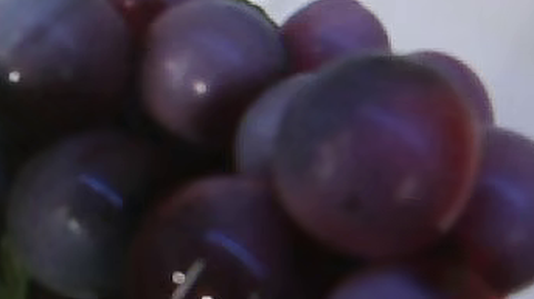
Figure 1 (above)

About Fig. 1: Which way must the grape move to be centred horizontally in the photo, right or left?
Left.
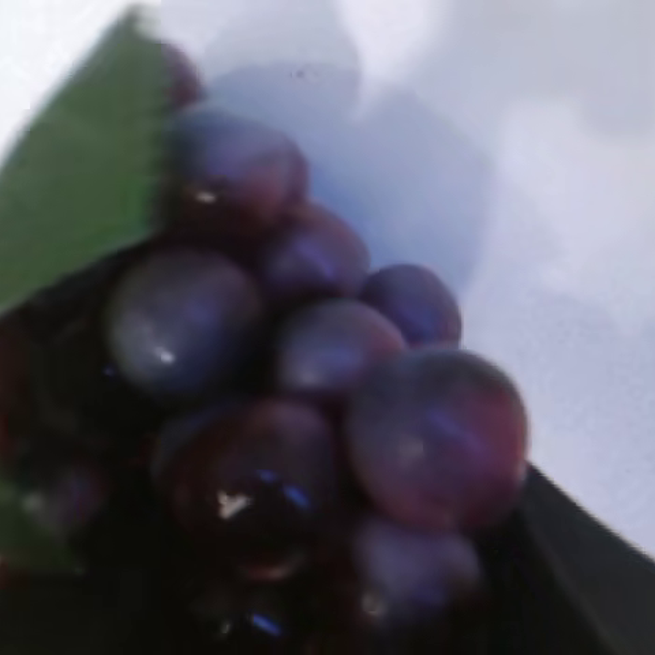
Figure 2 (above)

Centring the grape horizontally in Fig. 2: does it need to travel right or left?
Left.
